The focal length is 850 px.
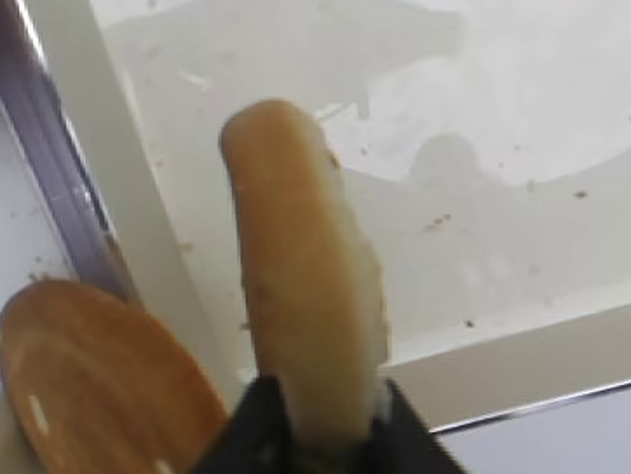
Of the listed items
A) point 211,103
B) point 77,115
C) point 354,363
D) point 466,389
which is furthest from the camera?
point 466,389

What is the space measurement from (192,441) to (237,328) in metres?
0.068

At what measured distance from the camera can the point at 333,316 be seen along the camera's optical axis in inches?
3.95

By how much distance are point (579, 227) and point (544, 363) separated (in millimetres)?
39

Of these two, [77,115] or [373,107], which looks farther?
[373,107]

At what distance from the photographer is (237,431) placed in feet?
0.325

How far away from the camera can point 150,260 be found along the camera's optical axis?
227 mm

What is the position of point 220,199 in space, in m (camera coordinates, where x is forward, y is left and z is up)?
(0.231, 0.026, 0.010)

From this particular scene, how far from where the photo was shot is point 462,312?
0.248m

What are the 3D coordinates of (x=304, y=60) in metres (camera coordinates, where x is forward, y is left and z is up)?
(0.216, 0.003, 0.045)

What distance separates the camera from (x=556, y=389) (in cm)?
23.4

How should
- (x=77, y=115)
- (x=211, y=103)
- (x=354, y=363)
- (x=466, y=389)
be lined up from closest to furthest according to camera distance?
(x=354, y=363), (x=77, y=115), (x=211, y=103), (x=466, y=389)

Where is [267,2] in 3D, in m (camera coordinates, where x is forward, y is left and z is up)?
(0.210, 0.012, 0.058)

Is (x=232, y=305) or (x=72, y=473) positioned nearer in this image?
(x=72, y=473)

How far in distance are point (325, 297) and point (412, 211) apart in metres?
0.137

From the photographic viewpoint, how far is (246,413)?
10.4 cm

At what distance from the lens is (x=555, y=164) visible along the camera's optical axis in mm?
230

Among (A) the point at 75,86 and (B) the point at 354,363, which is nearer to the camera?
(B) the point at 354,363

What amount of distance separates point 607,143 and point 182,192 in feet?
0.376

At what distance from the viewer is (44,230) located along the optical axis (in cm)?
23.5

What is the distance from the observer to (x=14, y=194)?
23.1 centimetres

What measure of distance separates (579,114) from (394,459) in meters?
0.157
